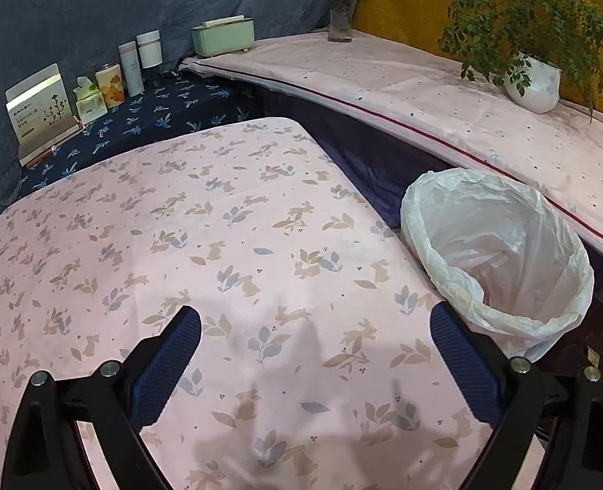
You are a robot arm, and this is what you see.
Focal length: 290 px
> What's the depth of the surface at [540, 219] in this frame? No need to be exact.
The camera is 0.31 meters from the surface at [540, 219].
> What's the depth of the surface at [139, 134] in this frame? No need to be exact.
The camera is 0.58 meters from the surface at [139, 134].
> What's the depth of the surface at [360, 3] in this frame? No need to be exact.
The camera is 0.89 meters from the surface at [360, 3].
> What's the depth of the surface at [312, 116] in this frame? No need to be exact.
The camera is 0.73 meters from the surface at [312, 116].
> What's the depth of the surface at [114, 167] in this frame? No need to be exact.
The camera is 0.41 meters from the surface at [114, 167].
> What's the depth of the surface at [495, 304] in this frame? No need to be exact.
The camera is 0.42 meters from the surface at [495, 304].
